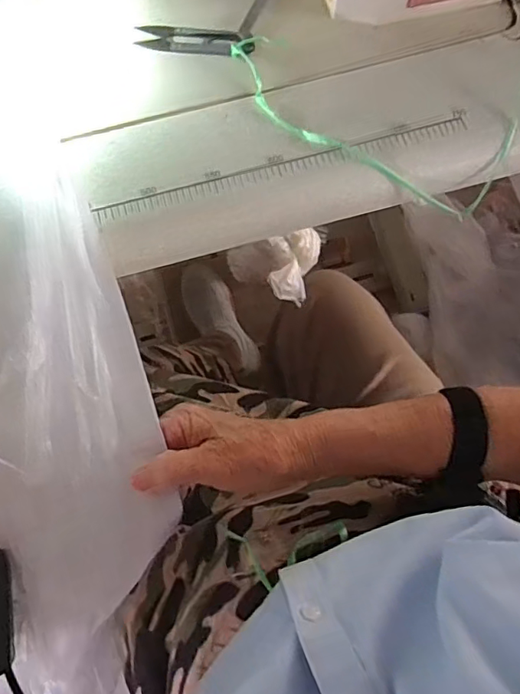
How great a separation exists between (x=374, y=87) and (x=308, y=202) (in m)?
0.110

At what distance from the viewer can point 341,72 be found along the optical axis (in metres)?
0.416

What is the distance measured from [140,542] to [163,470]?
0.179 feet

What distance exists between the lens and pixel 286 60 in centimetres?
41.6

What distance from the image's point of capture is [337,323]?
580 mm

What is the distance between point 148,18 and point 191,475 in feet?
1.223

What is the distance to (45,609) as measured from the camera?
32.3 cm

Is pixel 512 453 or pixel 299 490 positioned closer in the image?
pixel 512 453

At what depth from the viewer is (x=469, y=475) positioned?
0.359 metres

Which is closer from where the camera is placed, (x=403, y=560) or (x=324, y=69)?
(x=403, y=560)

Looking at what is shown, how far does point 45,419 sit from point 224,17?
1.134 feet

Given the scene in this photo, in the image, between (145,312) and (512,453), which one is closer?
(512,453)

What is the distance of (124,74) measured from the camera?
16.38 inches

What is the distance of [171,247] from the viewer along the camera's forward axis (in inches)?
15.60

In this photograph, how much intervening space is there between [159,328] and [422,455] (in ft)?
2.407

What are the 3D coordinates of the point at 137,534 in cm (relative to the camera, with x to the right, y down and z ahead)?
(-7.7, 11.8, 33.0)

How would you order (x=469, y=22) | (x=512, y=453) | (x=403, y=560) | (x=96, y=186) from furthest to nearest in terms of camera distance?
1. (x=469, y=22)
2. (x=96, y=186)
3. (x=512, y=453)
4. (x=403, y=560)

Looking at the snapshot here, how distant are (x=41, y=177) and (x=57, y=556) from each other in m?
0.266

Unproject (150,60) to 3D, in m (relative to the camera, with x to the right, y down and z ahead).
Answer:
(-0.089, -0.234, 0.417)

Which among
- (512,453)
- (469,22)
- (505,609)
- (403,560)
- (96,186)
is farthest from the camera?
(469,22)

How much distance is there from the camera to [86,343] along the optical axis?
1.116 feet

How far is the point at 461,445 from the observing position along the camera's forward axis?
1.181 feet

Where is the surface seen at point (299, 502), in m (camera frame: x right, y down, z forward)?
(0.030, 0.122, 0.415)
